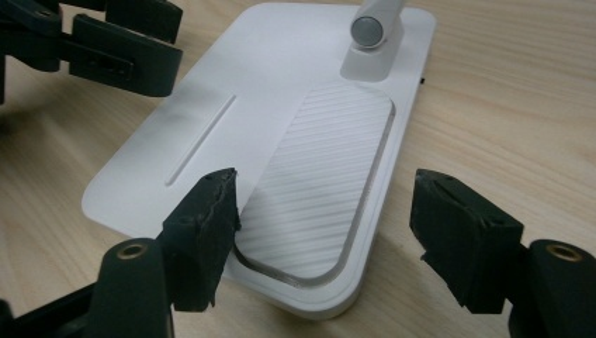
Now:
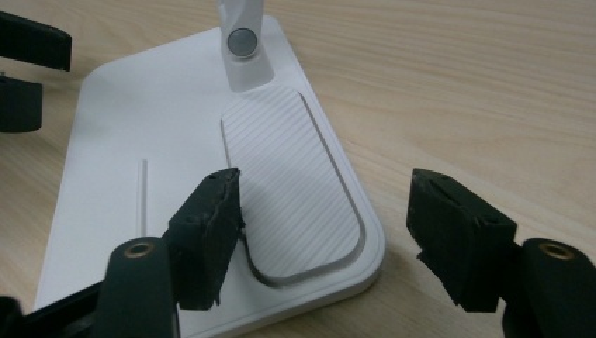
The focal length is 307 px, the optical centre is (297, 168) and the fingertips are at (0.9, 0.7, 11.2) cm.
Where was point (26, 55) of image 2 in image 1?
[139, 26]
